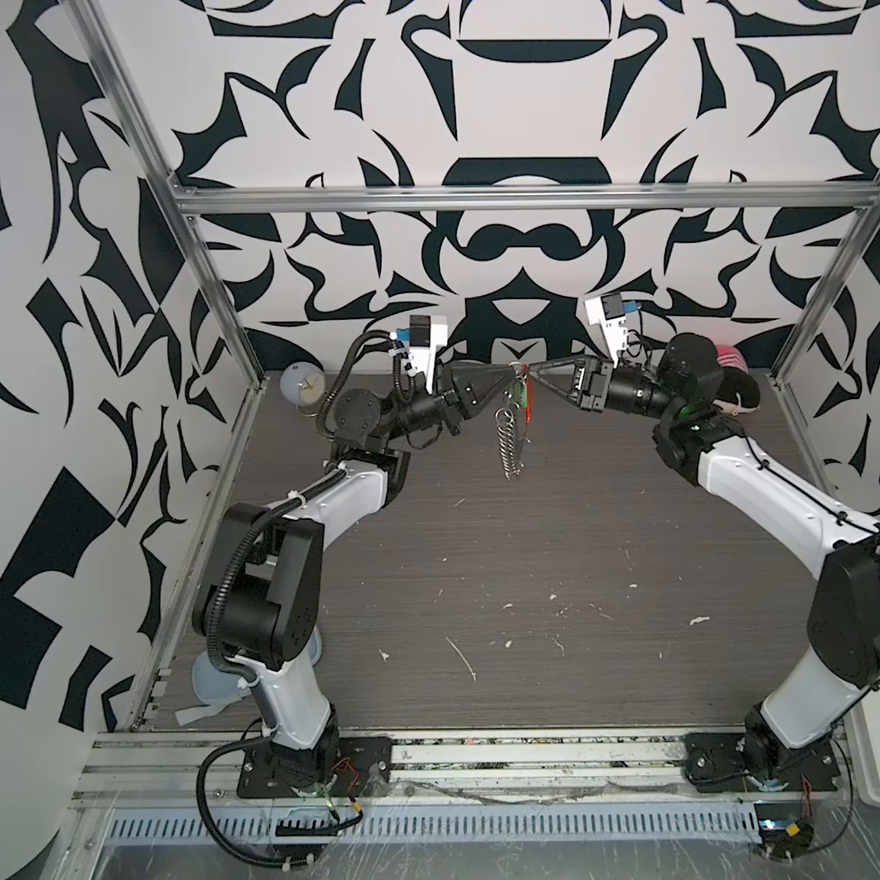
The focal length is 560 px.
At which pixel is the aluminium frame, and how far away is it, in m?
(196, 198), 0.951 m
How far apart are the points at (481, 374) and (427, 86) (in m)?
0.47
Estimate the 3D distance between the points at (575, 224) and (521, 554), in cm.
61.0
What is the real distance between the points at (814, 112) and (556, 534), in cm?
80.2
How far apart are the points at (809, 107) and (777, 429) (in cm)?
60.9
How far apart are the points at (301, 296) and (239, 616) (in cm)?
80.8
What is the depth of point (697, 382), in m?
0.61
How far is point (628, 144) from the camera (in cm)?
91.2
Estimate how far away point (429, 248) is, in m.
1.06
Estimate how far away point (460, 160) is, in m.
0.93
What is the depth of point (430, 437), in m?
0.78
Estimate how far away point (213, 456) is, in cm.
115.5
